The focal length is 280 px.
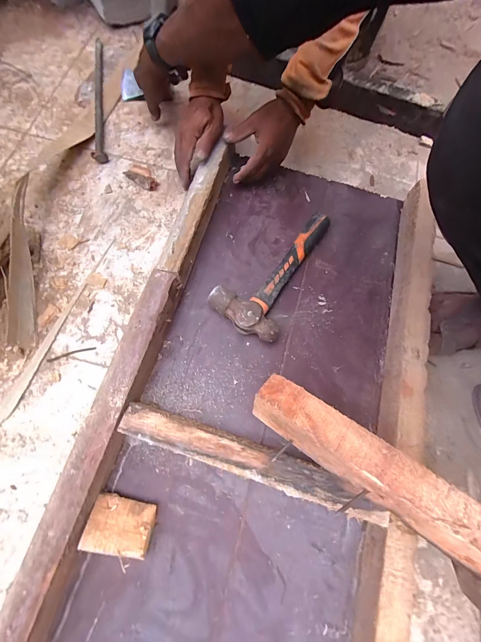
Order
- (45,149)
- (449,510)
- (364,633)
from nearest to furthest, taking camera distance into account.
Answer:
(449,510), (364,633), (45,149)

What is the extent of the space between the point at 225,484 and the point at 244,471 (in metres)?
0.07

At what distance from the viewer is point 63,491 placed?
312 millimetres

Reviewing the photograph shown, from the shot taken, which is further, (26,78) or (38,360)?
(26,78)

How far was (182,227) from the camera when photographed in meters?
0.43

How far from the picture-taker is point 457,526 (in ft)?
0.72

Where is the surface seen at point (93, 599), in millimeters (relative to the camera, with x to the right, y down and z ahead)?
(-173, 328, 328)

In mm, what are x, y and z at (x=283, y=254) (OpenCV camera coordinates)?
(75, -116, 484)

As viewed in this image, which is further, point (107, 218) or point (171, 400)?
point (107, 218)

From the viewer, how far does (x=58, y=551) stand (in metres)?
0.30

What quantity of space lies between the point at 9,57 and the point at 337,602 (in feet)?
3.69

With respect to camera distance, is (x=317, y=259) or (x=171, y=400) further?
(x=317, y=259)

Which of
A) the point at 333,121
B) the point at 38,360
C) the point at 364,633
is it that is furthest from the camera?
the point at 333,121

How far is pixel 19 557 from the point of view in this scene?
35.3cm

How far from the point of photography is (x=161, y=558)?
34.6 centimetres

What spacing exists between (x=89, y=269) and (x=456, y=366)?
2.129 feet

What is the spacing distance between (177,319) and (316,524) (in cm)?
34.4

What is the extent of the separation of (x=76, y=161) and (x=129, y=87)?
203mm

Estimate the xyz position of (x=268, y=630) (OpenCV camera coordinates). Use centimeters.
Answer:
(3.4, 36.8, 33.0)

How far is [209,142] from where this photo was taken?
1.484 feet

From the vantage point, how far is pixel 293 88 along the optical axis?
414 millimetres

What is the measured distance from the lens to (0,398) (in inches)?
16.09

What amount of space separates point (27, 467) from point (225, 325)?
0.34 metres
